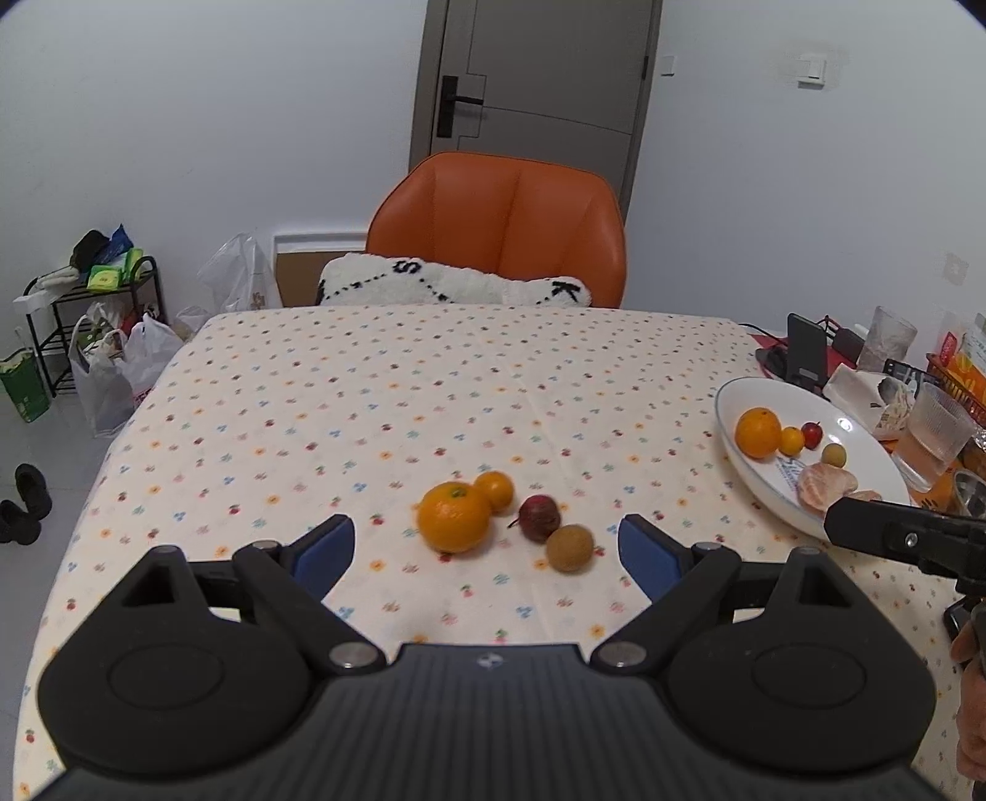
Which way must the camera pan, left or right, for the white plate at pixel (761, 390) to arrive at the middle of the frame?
right
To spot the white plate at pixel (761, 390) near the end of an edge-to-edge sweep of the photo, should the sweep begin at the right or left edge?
left
